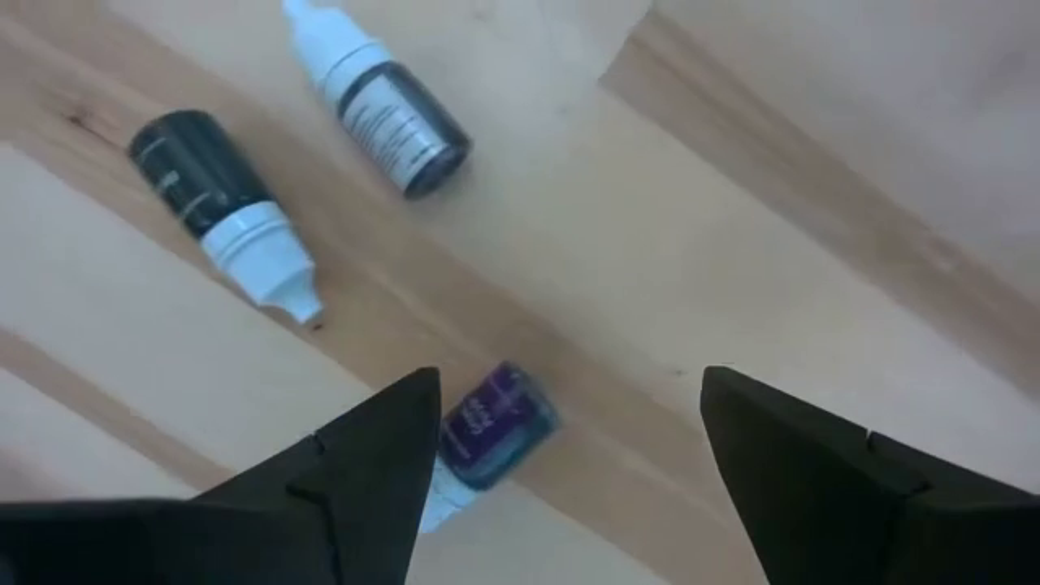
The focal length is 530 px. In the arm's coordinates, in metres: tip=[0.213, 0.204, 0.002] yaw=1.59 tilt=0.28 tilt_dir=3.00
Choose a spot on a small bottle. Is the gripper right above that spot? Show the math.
Small bottle: at (395, 119)
Where the gripper would land: (562, 367)
Offset right in the picture ≈ -0.035 m
Offset up in the picture ≈ 0.055 m
Picture right, in the arm's axes = (cos(yaw), sin(yaw)) = (cos(1.59), sin(1.59)) = (-0.019, 1.000)
Picture up, in the arm's axes = (-sin(yaw), cos(yaw)) = (-1.000, -0.019)
Move = offset right · picture right + offset up · picture up = -0.035 · (-0.019, 1.000) + 0.055 · (-1.000, -0.019) = (-0.054, -0.036) m
New position = tip + move = (0.213, 0.204) + (-0.054, -0.036) = (0.159, 0.168) m
Length of the move = √((-0.054)² + (-0.036)²) = 0.065 m
Lined up (within 0.02 m)? 0.065 ≥ 0.02, so no
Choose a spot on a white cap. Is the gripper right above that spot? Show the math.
White cap: at (254, 249)
Where the gripper would land: (562, 367)
Offset right in the picture ≈ -0.064 m
Offset up in the picture ≈ 0.028 m
Picture right, in the arm's axes = (cos(yaw), sin(yaw)) = (cos(1.59), sin(1.59)) = (-0.019, 1.000)
Picture up, in the arm's axes = (-sin(yaw), cos(yaw)) = (-1.000, -0.019)
Move = offset right · picture right + offset up · picture up = -0.064 · (-0.019, 1.000) + 0.028 · (-1.000, -0.019) = (-0.027, -0.065) m
New position = tip + move = (0.213, 0.204) + (-0.027, -0.065) = (0.186, 0.139) m
Length of the move = √((-0.027)² + (-0.065)²) = 0.070 m
Lined up (within 0.02 m)? 0.070 ≥ 0.02, so no
